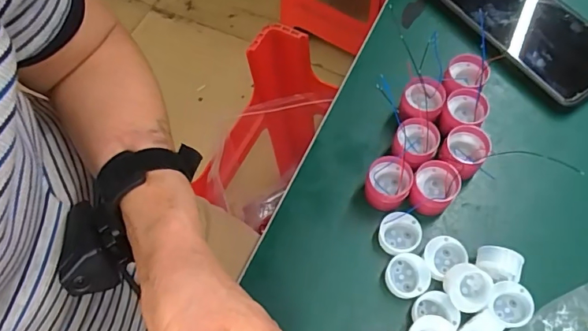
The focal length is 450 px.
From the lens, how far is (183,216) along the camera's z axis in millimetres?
260

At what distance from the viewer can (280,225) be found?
1.048 ft

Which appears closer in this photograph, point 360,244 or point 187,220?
point 187,220

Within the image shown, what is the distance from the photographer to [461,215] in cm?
31.8

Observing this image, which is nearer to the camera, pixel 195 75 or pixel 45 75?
pixel 45 75

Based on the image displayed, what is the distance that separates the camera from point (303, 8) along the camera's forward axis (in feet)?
3.763

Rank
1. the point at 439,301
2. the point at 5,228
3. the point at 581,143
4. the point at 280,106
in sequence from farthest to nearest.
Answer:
1. the point at 280,106
2. the point at 581,143
3. the point at 439,301
4. the point at 5,228

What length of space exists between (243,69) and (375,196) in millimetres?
1000

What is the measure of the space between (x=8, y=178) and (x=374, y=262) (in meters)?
0.221

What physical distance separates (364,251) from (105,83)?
0.215 m

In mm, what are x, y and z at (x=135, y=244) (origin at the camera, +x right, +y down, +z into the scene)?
(-93, 47, 266)

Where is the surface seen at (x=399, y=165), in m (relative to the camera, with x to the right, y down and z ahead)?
(0.072, 0.000, 0.308)

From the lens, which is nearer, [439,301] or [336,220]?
[439,301]

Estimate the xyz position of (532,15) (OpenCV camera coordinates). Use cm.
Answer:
(19.8, -12.4, 37.5)

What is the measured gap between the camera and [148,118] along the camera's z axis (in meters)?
0.314

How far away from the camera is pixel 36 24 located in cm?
26.2

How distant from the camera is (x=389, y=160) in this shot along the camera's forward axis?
30.6cm

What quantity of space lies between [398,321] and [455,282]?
0.044m

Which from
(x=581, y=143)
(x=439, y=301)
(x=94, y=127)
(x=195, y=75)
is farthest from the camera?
(x=195, y=75)

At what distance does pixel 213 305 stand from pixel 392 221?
0.446 ft

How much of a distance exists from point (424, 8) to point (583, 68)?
0.135 m

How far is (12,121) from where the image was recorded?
8.49 inches

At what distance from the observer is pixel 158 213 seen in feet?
0.868
